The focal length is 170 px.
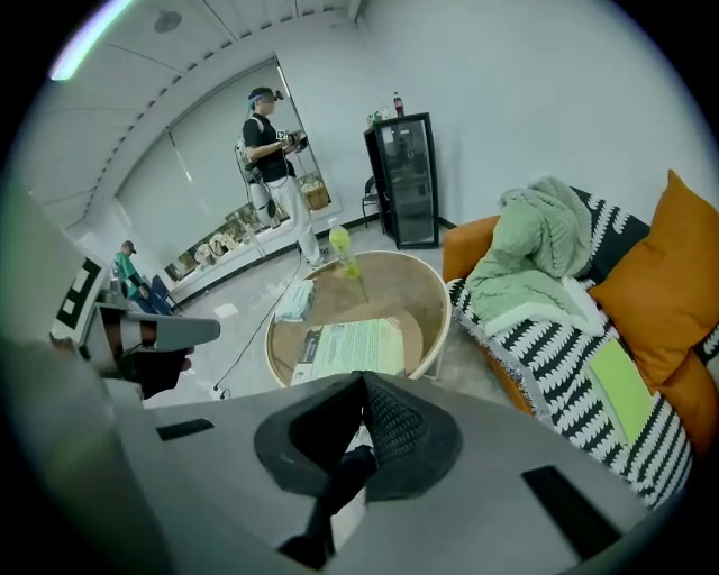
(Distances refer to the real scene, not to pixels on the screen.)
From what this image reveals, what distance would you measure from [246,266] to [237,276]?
0.220 m

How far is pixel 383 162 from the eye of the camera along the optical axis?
1.058 metres

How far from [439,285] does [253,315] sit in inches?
64.73

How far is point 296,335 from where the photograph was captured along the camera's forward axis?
47.8 centimetres

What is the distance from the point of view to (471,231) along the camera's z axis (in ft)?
1.651

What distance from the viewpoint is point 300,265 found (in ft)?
6.251

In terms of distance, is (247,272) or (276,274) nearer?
(276,274)

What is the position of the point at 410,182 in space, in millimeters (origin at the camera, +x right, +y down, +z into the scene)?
(352, -827, 1141)

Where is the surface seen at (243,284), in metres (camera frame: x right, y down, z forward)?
(-1.646, -0.085, 2.023)

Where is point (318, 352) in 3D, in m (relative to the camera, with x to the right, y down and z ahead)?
(-0.108, 0.145, 0.381)

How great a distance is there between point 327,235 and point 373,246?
925mm

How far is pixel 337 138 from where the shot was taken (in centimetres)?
162.2

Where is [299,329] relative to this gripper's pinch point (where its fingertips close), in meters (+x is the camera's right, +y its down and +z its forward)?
(-0.191, 0.065, 0.385)

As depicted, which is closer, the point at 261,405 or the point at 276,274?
the point at 261,405

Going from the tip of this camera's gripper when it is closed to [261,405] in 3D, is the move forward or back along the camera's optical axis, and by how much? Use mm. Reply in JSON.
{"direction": "back", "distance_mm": 47}

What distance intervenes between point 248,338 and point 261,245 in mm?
1549

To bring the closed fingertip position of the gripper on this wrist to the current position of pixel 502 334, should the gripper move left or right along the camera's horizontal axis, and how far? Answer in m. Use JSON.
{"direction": "right", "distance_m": 0.401}

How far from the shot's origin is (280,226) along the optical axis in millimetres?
2169

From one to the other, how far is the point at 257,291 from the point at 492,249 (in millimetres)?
2098

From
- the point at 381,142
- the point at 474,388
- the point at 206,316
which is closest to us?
the point at 474,388

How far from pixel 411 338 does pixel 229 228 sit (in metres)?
2.969

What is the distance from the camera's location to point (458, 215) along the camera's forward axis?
1.360m

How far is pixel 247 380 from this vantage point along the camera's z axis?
942 mm

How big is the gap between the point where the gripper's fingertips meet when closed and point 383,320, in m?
0.300

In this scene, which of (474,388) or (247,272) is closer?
(474,388)

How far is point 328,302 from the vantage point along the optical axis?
1.814 feet

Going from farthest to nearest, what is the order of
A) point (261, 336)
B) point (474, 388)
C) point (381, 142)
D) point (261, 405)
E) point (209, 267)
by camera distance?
point (209, 267), point (261, 336), point (381, 142), point (474, 388), point (261, 405)
